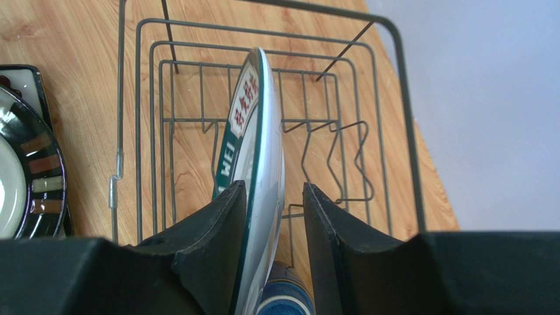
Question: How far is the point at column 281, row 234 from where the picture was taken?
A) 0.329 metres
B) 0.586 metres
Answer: A

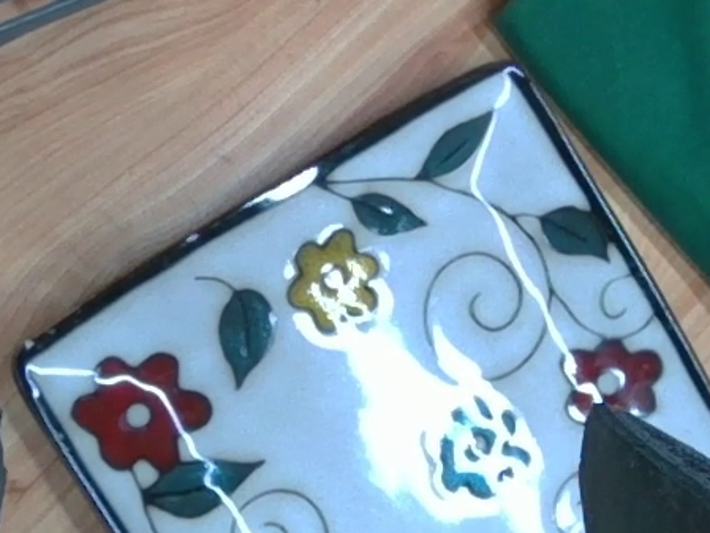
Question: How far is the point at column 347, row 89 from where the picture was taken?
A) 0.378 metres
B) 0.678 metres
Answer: A

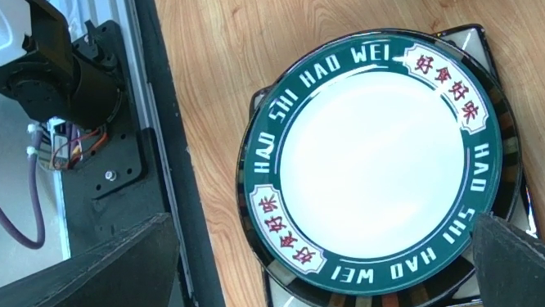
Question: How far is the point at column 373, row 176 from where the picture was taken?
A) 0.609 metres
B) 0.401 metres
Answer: B

